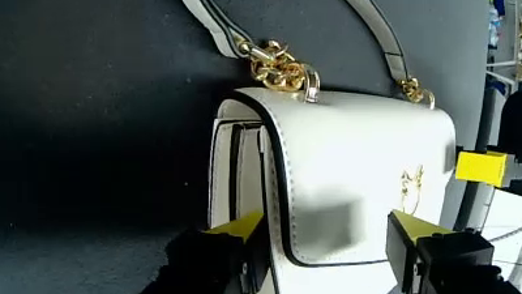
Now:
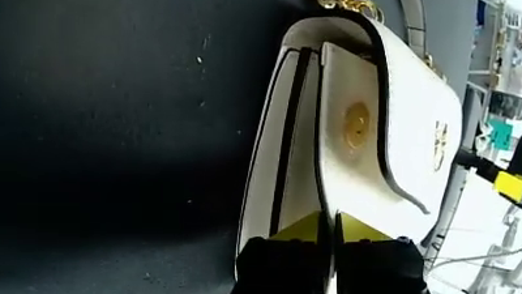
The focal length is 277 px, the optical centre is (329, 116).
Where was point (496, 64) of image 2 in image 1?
[521, 54]
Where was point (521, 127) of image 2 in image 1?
out of view
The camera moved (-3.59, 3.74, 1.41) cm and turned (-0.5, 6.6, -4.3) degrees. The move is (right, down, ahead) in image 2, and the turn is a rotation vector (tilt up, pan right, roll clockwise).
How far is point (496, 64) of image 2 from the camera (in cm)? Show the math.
Match in image 1: (521, 54)
Lens distortion: too large to triangulate
Estimated depth ~ 396.0 cm
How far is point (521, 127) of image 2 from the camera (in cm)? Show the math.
Match in image 1: out of view, so can't triangulate
Estimated depth ~ 394.1 cm
